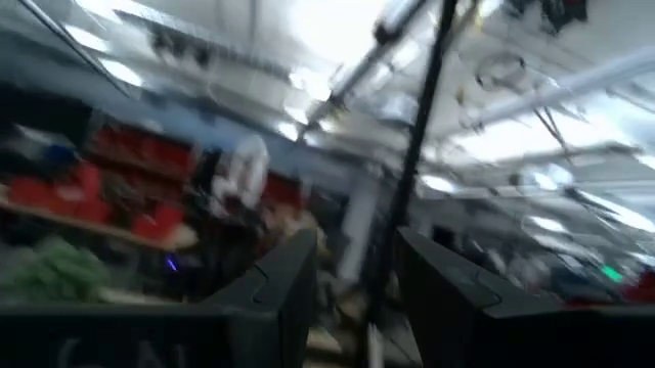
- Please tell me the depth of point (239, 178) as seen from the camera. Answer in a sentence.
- Point (239, 178) is at a depth of 2.54 m.
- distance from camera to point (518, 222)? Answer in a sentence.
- The distance from the camera to point (518, 222) is 4.60 m.
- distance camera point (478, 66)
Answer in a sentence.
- Point (478, 66) appears at a camera distance of 2.76 m.
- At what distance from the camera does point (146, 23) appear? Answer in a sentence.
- Point (146, 23) appears at a camera distance of 3.44 m.
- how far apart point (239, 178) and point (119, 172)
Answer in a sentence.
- The real-world distance between point (239, 178) and point (119, 172) is approximately 2.06 m.
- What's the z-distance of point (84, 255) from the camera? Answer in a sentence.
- The depth at point (84, 255) is 0.60 m.
